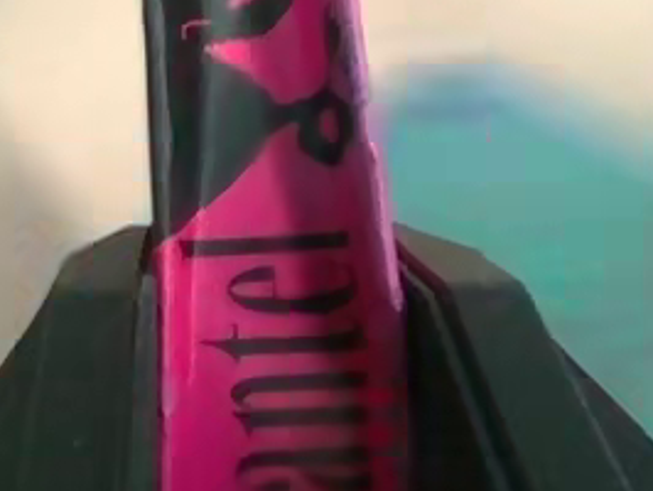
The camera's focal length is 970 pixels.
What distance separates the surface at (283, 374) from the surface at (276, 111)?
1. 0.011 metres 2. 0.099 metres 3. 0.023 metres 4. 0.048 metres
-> 3.
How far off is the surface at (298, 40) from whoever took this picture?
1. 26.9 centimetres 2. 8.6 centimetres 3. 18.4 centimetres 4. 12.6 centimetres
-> 2.
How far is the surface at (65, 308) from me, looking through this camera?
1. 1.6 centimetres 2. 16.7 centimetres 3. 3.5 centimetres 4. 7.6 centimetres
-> 4.
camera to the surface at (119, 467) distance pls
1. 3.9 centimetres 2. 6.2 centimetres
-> 2.
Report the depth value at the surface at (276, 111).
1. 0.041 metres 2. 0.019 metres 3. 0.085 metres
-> 3.
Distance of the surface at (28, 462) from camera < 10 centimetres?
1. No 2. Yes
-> 2.
